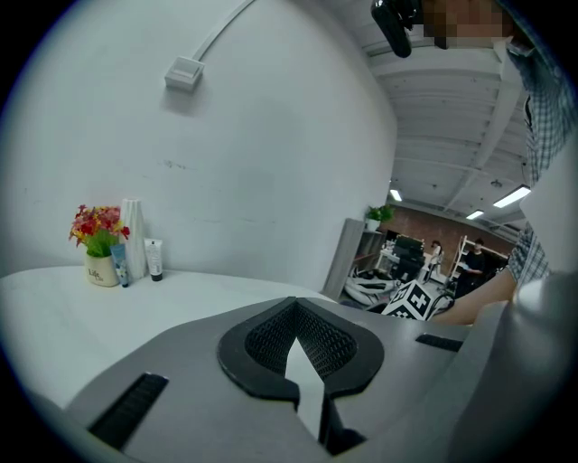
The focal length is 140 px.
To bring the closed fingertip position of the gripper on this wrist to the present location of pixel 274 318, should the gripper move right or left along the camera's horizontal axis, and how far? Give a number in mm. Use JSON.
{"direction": "left", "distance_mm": 19}

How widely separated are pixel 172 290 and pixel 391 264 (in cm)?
389.5

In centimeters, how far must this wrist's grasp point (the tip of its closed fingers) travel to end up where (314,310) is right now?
2.8

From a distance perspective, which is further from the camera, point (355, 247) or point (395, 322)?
point (355, 247)

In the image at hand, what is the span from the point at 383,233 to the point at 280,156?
136.9 centimetres

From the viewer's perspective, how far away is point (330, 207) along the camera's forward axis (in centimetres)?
78.9

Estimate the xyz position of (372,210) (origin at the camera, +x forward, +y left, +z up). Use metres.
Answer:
(1.146, -0.743, 0.193)

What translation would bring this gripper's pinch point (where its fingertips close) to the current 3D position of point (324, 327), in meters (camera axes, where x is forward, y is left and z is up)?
(-0.042, -0.011, -0.002)

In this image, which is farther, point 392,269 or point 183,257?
point 392,269

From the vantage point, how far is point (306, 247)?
752mm

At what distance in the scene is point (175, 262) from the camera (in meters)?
0.360

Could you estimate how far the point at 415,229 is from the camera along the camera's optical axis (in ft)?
12.231

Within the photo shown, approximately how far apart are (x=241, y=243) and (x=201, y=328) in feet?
1.531

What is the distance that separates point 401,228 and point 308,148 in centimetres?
517.4

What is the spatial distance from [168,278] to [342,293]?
1100 mm

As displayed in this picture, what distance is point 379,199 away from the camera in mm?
1371

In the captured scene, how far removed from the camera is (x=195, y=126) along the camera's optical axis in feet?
0.937

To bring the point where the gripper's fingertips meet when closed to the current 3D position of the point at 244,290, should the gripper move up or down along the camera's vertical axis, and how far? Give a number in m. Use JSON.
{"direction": "down", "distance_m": 0.126}

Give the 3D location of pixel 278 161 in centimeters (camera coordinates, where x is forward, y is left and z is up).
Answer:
(49.5, 5.2, 27.1)

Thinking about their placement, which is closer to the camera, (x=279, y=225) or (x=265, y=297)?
(x=265, y=297)

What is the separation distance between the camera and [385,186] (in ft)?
4.641

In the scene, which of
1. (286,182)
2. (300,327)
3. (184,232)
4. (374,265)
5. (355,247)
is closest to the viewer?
(300,327)

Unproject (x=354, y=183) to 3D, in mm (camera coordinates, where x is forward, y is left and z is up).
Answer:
(904, -450, 347)

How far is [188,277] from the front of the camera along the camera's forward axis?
0.347 metres

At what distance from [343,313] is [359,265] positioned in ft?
4.031

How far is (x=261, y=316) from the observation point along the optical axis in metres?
0.073

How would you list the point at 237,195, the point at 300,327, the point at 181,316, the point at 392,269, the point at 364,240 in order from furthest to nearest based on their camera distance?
the point at 392,269 > the point at 364,240 > the point at 237,195 > the point at 181,316 > the point at 300,327
